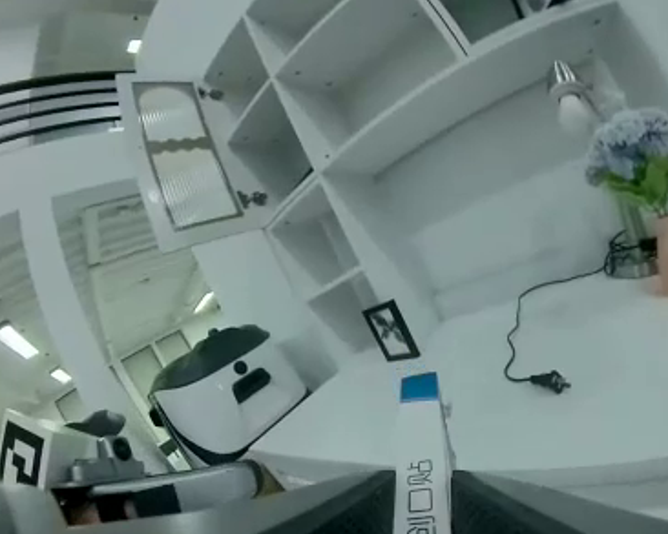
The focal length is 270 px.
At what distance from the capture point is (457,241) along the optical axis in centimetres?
73.4

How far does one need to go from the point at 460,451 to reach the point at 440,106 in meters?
0.660

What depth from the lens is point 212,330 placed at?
109.8 centimetres

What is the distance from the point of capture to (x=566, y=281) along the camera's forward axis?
0.522m

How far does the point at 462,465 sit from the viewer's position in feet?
0.674

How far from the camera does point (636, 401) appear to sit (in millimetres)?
132

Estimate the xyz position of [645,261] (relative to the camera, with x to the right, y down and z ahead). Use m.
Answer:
(0.566, -0.054, 0.315)

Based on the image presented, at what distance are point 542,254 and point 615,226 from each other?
197 millimetres

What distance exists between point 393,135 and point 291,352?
1.157 meters

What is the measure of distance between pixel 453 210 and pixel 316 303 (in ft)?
1.617

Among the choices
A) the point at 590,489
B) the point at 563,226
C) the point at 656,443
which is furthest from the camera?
the point at 563,226

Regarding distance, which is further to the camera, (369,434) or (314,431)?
(314,431)

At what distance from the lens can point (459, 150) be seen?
68.1cm

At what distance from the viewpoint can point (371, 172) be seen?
0.825 m

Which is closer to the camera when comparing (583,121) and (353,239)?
(583,121)

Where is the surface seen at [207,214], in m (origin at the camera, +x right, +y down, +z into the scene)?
(-0.349, -0.151, 0.795)

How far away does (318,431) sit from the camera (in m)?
0.489

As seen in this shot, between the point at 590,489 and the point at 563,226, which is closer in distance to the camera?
the point at 590,489

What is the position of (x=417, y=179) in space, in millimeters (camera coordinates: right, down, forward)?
(225, -259, 779)

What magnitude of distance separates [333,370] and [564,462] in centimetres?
118.8

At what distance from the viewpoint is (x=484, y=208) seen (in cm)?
66.5

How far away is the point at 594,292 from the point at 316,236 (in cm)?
83.9

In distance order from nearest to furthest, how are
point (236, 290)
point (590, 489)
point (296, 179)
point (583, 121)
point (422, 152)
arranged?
1. point (590, 489)
2. point (583, 121)
3. point (422, 152)
4. point (296, 179)
5. point (236, 290)
